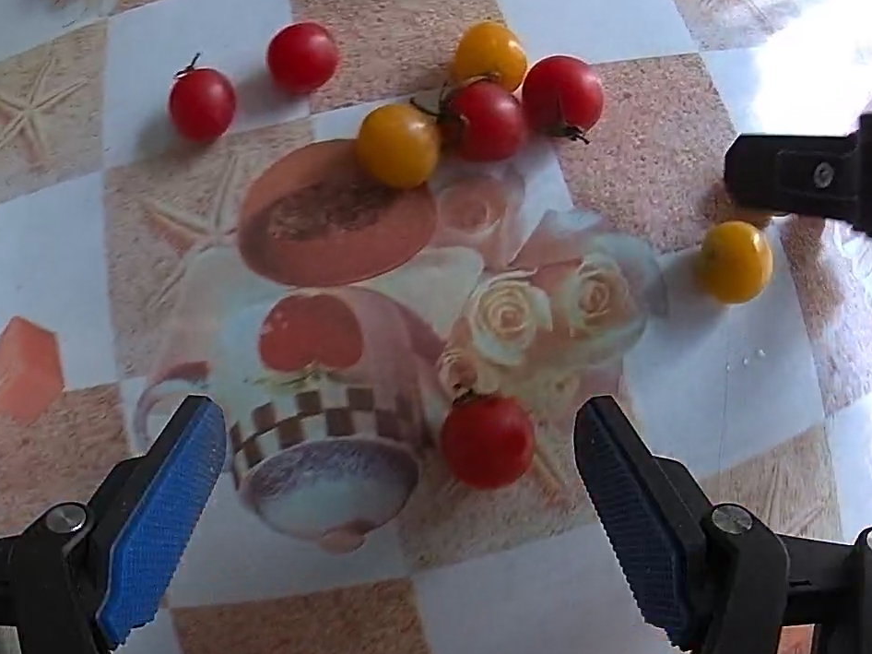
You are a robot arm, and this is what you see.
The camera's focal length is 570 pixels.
the yellow tomato at [395, 149] width across: 2.1 centimetres.
the red cherry tomato at [303, 53]–the yellow tomato at [395, 149] distance: 3.9 centimetres.
